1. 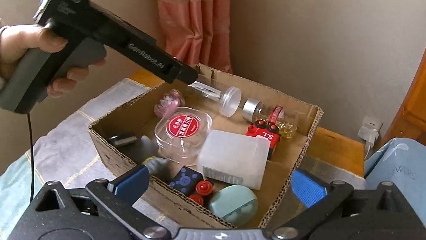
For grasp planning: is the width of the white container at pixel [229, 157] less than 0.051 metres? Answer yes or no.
No
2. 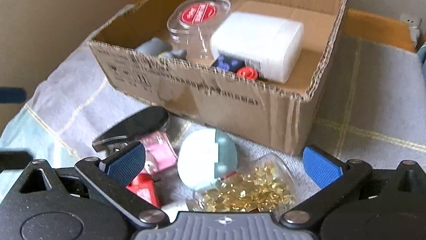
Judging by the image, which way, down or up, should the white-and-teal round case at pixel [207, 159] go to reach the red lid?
Up
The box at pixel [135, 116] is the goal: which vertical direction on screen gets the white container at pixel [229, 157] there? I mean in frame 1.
Up
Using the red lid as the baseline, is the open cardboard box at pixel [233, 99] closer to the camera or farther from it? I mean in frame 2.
Closer
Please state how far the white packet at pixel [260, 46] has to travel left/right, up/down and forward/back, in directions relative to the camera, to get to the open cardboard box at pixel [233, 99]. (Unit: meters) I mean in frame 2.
Left by 0.027 metres, then down by 0.048 metres, then back by 0.043 metres
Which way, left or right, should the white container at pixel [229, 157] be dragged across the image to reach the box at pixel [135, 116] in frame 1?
Left
